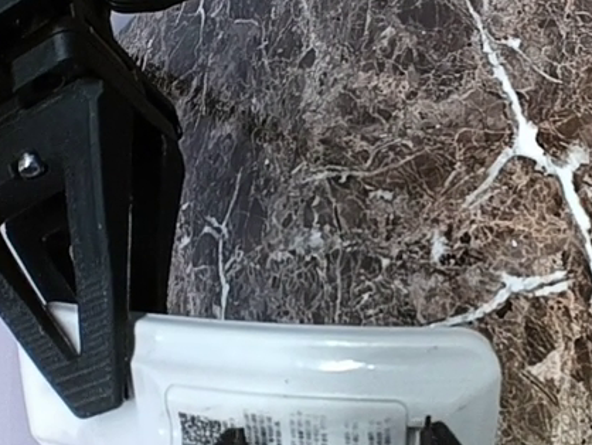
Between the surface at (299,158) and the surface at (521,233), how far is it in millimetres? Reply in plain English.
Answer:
The distance is about 156 mm.
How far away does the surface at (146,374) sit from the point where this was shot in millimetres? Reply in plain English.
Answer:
Maybe 111 mm.
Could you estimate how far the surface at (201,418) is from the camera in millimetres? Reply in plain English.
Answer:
Close to 107 mm.
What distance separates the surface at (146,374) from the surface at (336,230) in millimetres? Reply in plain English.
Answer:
Straight line: 180 mm.
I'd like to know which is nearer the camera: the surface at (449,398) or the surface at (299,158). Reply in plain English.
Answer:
The closer one is the surface at (449,398).
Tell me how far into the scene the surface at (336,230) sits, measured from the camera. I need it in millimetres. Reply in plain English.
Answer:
About 277 mm.
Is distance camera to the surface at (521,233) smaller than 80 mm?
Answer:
nope
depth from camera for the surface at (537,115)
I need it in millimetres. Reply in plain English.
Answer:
Estimated at 208 mm.
